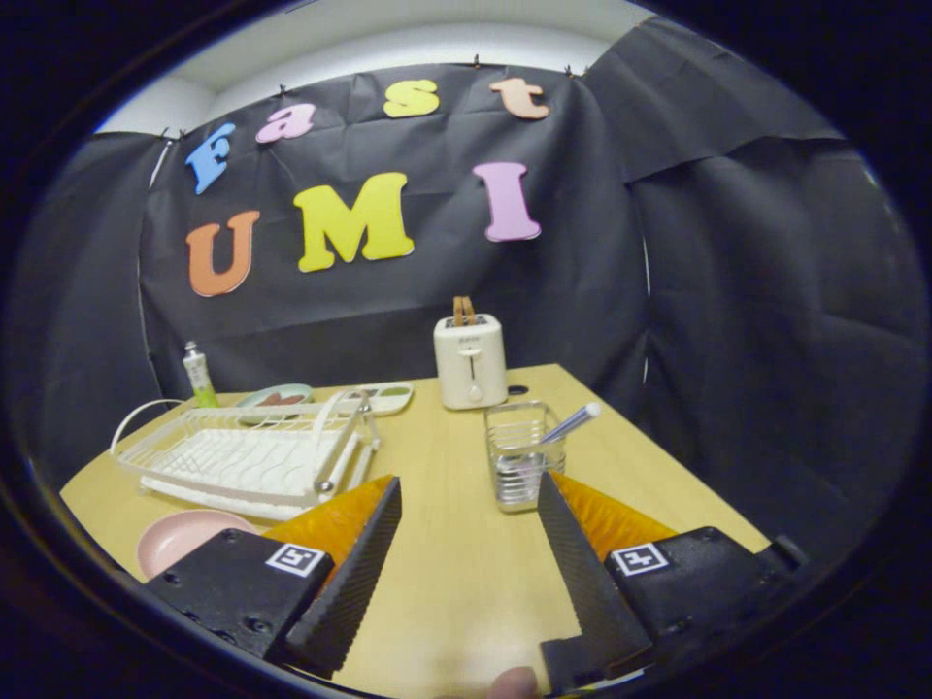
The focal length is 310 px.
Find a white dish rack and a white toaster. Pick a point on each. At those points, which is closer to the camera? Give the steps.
White dish rack: pixel (250, 457), depth ≈ 37.4 cm
White toaster: pixel (471, 360), depth ≈ 53.0 cm
Comparison: 37.4 < 53.0
Answer: white dish rack
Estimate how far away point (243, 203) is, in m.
0.672
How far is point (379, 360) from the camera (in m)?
0.848
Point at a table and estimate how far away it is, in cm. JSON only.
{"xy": [464, 582], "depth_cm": 19.3}
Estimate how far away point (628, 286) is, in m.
0.868
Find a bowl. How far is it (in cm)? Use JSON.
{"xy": [277, 397], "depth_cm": 64.9}
